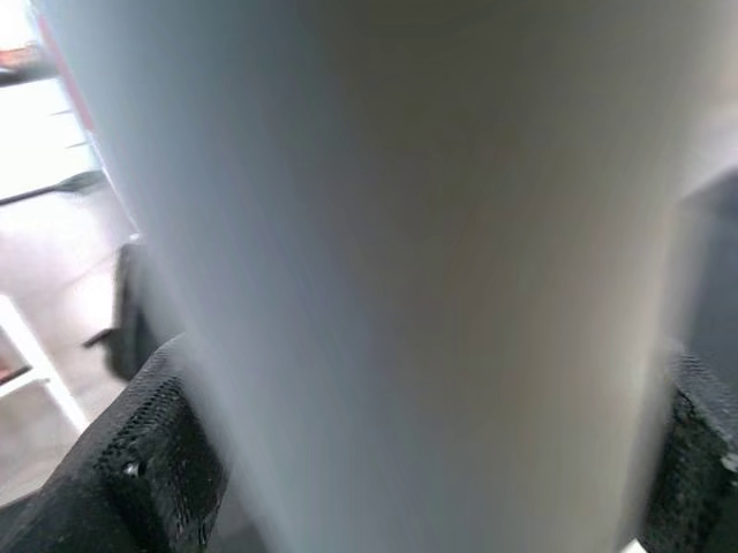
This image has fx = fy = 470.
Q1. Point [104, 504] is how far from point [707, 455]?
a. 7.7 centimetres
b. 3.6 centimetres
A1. a.

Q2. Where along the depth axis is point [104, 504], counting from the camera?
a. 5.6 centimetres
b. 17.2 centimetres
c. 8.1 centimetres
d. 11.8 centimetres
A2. a.

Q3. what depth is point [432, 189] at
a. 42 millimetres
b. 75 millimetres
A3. a.

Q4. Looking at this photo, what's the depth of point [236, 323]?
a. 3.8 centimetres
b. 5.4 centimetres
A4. b.

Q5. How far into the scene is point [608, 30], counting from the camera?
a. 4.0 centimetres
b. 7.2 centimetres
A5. a.

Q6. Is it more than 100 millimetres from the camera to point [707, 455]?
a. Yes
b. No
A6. b.

